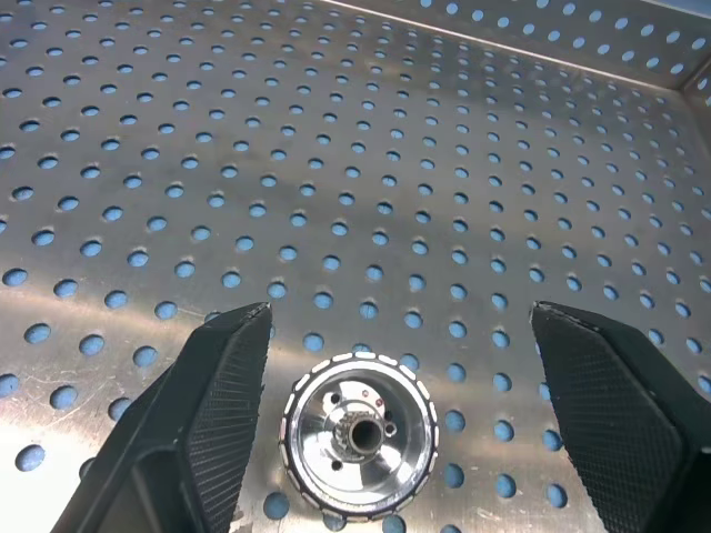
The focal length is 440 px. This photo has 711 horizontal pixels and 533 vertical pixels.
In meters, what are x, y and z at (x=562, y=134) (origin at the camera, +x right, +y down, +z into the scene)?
(0.120, -0.073, 0.244)

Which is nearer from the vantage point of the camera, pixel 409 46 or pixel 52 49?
pixel 52 49

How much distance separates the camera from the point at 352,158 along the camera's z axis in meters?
0.20

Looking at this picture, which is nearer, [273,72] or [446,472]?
[446,472]

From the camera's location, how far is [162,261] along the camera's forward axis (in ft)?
0.51

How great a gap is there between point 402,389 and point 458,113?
0.539 ft

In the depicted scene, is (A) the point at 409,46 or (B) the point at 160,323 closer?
(B) the point at 160,323

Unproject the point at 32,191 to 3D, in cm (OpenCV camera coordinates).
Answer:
(-11.7, -2.7, 16.1)

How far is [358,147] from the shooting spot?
0.21 metres

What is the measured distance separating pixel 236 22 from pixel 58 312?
0.19 meters

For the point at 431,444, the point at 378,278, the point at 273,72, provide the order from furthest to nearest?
the point at 273,72, the point at 378,278, the point at 431,444

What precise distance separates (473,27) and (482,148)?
0.359ft

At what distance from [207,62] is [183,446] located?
21.3 cm

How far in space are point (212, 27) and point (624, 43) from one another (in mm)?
255

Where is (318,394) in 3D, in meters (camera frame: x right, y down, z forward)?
(-0.009, 0.038, 0.128)

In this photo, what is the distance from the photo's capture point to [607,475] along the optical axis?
7.3 cm

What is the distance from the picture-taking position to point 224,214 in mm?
171

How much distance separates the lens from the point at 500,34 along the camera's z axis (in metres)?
0.28

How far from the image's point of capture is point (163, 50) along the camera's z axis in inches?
8.63

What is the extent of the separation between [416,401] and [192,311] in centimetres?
7.8

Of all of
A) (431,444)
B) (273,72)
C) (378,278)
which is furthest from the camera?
(273,72)

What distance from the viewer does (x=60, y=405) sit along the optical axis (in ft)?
0.41

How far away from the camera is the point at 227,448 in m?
0.07
